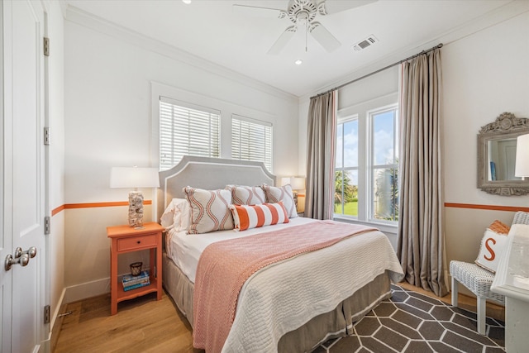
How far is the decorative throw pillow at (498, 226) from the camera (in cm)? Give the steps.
Endpoints: (490, 224), (508, 232)
Actual span ≈ 18.8 cm
Apparent span = √((508 - 490)² + (232 - 224)²) = 20 px
Focal length ≈ 210 px
Distance = focal length × actual span / apparent span = 210 × 18.8 / 20 = 197.4 cm
